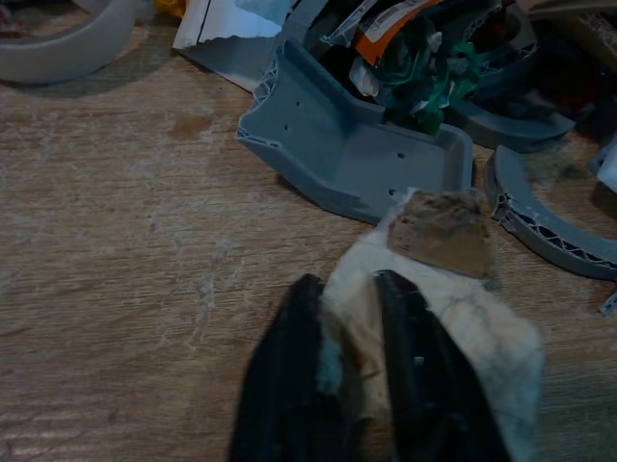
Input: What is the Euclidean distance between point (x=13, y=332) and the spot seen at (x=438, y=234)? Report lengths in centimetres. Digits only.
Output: 12.2
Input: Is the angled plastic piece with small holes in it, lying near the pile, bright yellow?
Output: No, that plastic piece is grey-blue.
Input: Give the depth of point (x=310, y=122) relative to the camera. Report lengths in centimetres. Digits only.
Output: 14.3
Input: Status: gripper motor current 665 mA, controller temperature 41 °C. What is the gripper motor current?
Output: 665 mA
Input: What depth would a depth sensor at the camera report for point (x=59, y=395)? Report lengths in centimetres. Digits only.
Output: 9.8
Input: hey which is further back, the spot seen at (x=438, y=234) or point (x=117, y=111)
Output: point (x=117, y=111)
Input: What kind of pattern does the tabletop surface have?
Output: Wood grain
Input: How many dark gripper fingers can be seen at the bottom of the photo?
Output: Two dark gripper fingers can be seen.
